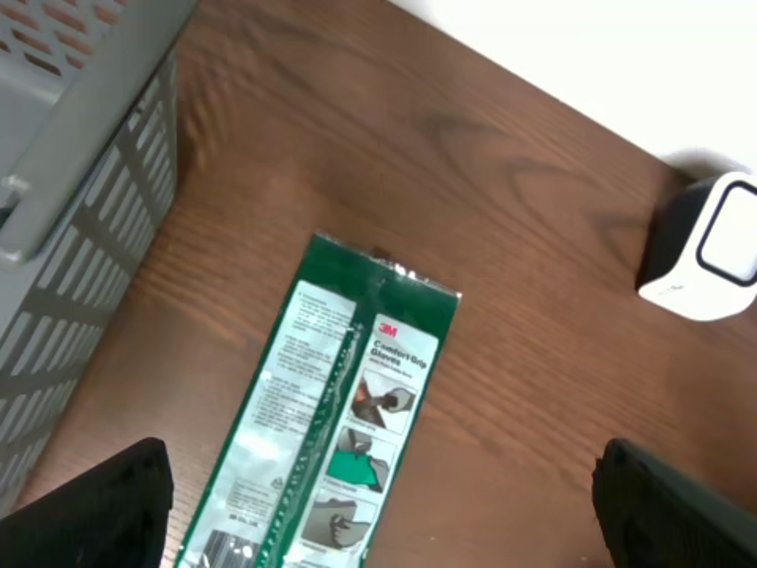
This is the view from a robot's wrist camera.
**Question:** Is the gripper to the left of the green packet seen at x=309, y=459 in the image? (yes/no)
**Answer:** No.

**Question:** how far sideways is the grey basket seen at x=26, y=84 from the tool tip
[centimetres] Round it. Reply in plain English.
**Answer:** Laterally, the grey basket seen at x=26, y=84 lies away from the gripper tips by 26 centimetres left.

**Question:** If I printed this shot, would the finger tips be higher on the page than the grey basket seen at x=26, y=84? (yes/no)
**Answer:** No.

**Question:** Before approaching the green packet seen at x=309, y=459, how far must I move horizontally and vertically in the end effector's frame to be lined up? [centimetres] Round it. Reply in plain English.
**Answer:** The alignment correction needed for the green packet seen at x=309, y=459 in the end effector's frame is 6 centimetres left and 22 centimetres down.

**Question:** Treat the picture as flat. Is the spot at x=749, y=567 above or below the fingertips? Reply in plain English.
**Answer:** In the picture, the spot at x=749, y=567 is below the fingertips.

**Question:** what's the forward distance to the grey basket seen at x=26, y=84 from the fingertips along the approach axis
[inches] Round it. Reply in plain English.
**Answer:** Along the tool axis, the grey basket seen at x=26, y=84 sits beyond the tool tip by 13 inches.

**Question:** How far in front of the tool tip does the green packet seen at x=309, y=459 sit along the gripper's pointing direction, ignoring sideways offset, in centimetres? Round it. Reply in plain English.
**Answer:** The along-axis distance from the fingertips to the green packet seen at x=309, y=459 works out to 22 centimetres.

